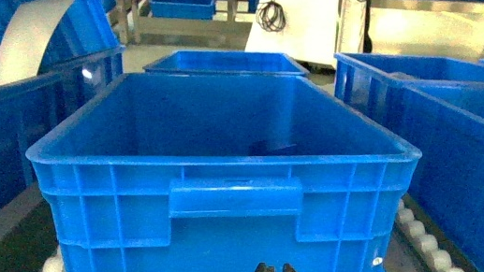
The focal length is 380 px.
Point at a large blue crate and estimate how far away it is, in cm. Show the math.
Pixel: (179, 182)
Opposite edges: (47, 201), (408, 182)
Size in pixels = √((408 - 47)² + (201 - 182)²) = 361 px
True size ≈ 29.6 cm
Depth = focal length · true size / size in pixels = 380 · 29.6 / 361 = 31.2 cm
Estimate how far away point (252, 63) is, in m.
1.098
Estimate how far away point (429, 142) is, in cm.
56.4
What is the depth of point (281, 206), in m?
0.294
